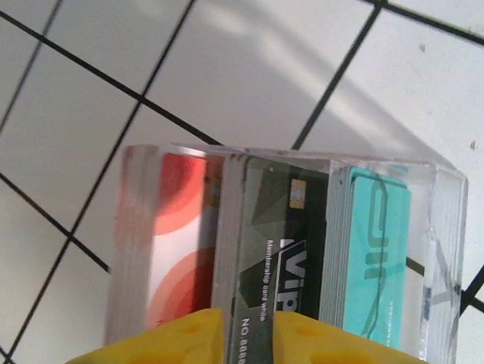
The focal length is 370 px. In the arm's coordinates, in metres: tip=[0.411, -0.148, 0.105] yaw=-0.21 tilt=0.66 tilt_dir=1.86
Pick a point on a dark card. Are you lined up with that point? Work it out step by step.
Dark card: at (276, 278)
Where the gripper would land if it went straight down: (292, 298)
Gap right in the image ≈ -0.005 m
Gap up in the image ≈ 0.008 m
Image right, in the arm's axes = (cos(yaw), sin(yaw)) = (cos(-0.21), sin(-0.21)) = (0.978, -0.208)
Image up, in the arm's axes = (-sin(yaw), cos(yaw)) = (0.208, 0.978)
Move = gap right × image right + gap up × image up = -0.005 × (0.978, -0.208) + 0.008 × (0.208, 0.978) = (-0.003, 0.009) m
Goal = tip + move = (0.411, -0.148) + (-0.003, 0.009) = (0.408, -0.139) m
Length of the move = √((-0.003)² + 0.009²) = 0.009 m
Lined up (within 0.02 m)? 0.009 < 0.02, so yes
